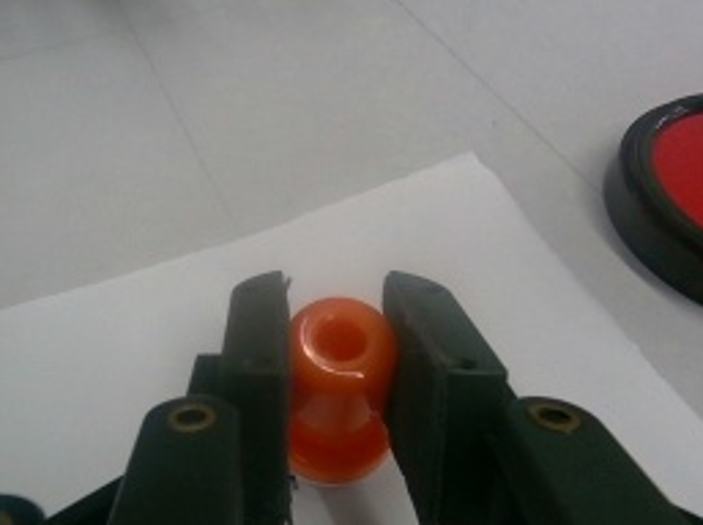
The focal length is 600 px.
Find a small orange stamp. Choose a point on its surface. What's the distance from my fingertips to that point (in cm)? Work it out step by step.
Where the fingertips would meet: at (329, 337), depth: about 11.2 cm
Small orange stamp: at (340, 381), depth: about 9.0 cm
Ahead = object depth - fingertip depth = 9.0 - 11.2 = -2.2 cm
Right of the fingertips: about 0.0 cm
Down from the fingertips: about 0.5 cm
Total distance = sqrt(ahead^2 + right^2 + down^2) = sqrt((-2.2)^2 + 0.0^2 + 0.5^2) = 2.3 cm
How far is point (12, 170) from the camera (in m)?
0.164
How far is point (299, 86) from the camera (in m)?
0.184
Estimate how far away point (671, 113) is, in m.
0.152
